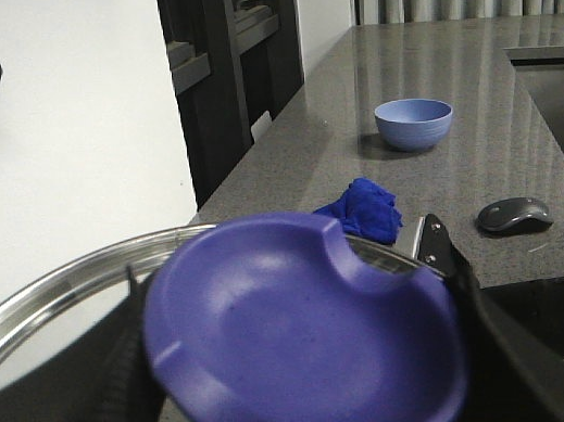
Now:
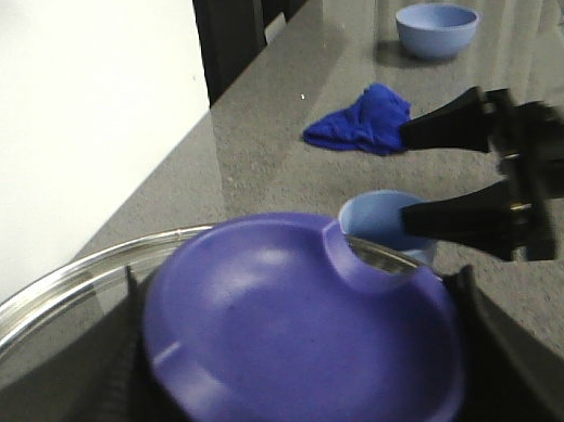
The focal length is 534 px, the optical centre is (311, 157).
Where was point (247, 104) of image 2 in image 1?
[234, 205]
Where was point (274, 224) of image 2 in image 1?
moved
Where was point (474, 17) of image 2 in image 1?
[448, 110]
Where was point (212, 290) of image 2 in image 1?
moved
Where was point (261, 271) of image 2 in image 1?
moved
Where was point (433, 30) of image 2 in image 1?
[410, 124]
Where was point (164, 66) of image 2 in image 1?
[151, 175]
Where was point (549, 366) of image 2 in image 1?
on the gripper
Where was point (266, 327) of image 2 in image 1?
moved
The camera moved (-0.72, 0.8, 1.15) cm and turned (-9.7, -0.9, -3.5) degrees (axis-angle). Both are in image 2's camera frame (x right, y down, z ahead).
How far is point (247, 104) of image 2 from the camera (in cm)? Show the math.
Same point in image 1: (234, 205)
Lens distortion: small
With the camera's turn undone = (234, 205) rotated by (9.7, 0.9, 3.5) degrees = (243, 110)
Shift in y = 110 − 104 = 6 px, too small to triangulate
Depth ≈ 85.8 cm
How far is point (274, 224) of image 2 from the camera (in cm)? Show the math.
Same point in image 1: it moved, so can't triangulate
Depth ≈ 12.6 cm
